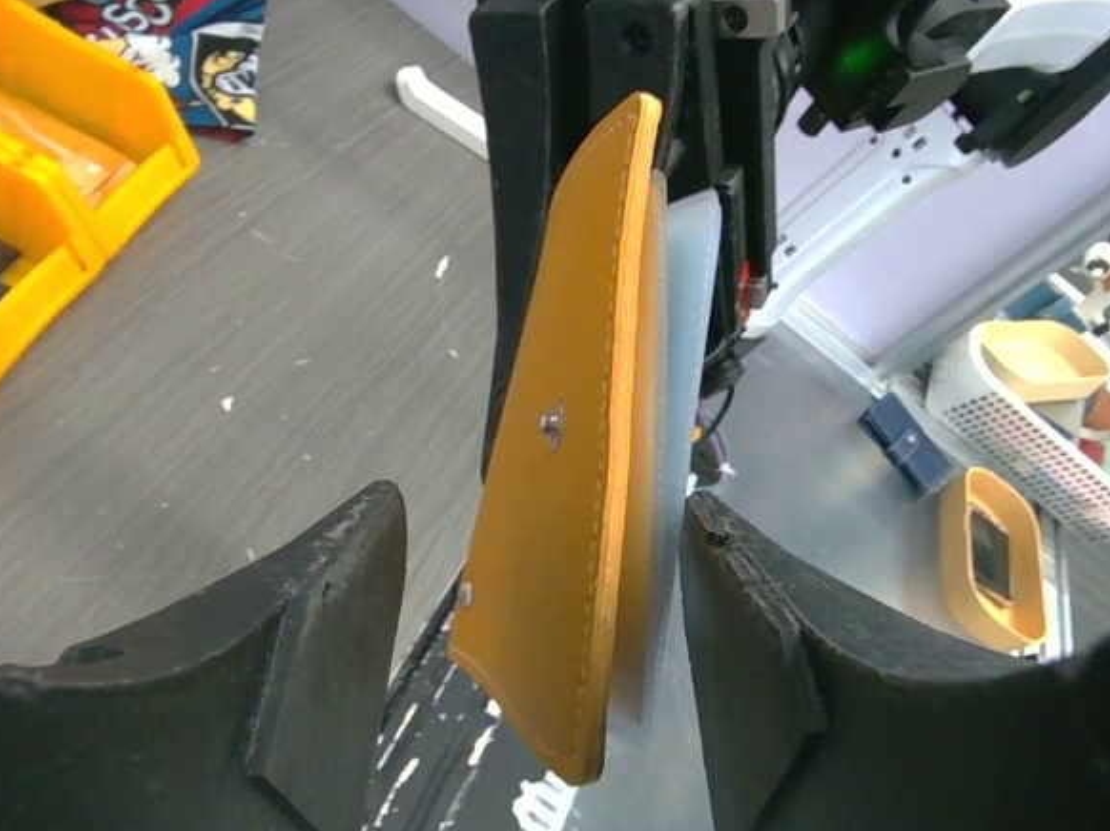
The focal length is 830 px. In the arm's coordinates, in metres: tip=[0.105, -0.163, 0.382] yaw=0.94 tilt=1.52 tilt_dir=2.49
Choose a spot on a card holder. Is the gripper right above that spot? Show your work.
Card holder: at (582, 488)
Where the gripper would land: (537, 496)
Offset right in the picture ≈ -0.005 m (as if seen from straight overhead; perspective puts the point's pixel right of the landing spot)
Offset up in the picture ≈ -0.012 m
Picture right, in the arm's axes = (cos(yaw), sin(yaw)) = (cos(0.94), sin(0.94)) = (0.590, 0.808)
Picture up, in the arm's axes = (-sin(yaw), cos(yaw)) = (-0.808, 0.590)
Move = offset right · picture right + offset up · picture up = -0.005 · (0.590, 0.808) + (-0.012) · (-0.808, 0.590) = (0.007, -0.011) m
New position = tip + move = (0.105, -0.163) + (0.007, -0.011) = (0.112, -0.174) m
Distance to move = √(0.007² + (-0.011)²) = 0.013 m
Lined up (within 0.02 m)? 0.013 < 0.02, so yes
